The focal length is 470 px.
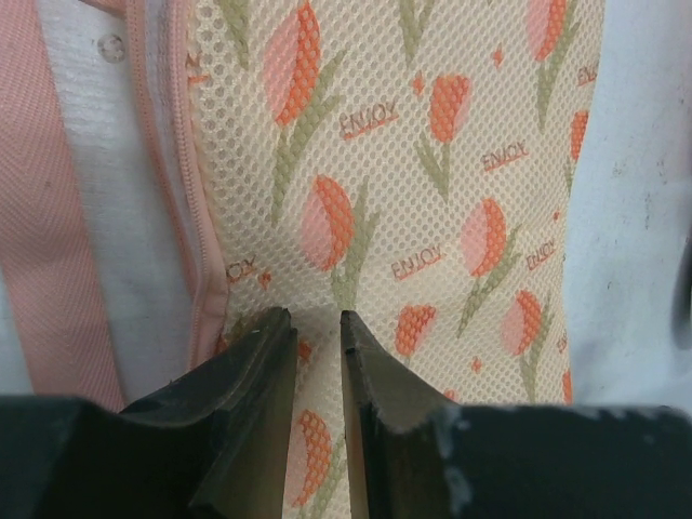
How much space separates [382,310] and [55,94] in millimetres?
112

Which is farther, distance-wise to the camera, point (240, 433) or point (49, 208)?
point (49, 208)

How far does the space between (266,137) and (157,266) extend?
48 millimetres

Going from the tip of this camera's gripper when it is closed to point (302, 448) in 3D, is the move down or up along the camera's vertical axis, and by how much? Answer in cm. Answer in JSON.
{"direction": "down", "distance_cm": 4.1}

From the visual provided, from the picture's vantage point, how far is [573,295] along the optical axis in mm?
300

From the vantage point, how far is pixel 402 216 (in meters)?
0.158

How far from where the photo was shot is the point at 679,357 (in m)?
0.478

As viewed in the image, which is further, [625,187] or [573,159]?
[625,187]

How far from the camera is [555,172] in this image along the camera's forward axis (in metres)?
0.197

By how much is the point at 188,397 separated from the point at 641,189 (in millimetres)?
361

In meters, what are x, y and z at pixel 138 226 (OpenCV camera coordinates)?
(-0.057, -0.009, 0.126)

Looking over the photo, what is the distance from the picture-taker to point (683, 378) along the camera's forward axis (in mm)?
507

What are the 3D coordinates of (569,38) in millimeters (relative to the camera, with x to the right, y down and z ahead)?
(85, -85, 181)

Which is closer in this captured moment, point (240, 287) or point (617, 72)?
point (240, 287)

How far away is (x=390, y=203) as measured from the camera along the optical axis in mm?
154

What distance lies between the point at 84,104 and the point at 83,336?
60 millimetres

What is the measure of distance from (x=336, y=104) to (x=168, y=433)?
0.113 metres

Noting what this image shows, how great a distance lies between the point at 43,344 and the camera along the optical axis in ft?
0.382

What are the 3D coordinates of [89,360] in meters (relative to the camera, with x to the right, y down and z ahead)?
(-0.070, 0.028, 0.124)

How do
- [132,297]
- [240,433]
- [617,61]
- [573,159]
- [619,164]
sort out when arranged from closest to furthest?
1. [240,433]
2. [132,297]
3. [573,159]
4. [617,61]
5. [619,164]

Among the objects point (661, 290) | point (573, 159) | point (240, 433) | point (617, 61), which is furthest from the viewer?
point (661, 290)

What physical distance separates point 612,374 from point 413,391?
0.361 m

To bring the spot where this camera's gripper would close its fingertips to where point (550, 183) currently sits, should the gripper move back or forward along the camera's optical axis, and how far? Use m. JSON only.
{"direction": "forward", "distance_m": 0.048}

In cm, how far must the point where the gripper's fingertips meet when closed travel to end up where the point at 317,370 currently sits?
1.7

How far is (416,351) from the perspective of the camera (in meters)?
0.174

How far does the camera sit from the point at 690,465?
0.102ft

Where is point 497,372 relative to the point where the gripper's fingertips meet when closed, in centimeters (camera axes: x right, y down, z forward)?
(7.4, 2.9, 5.0)
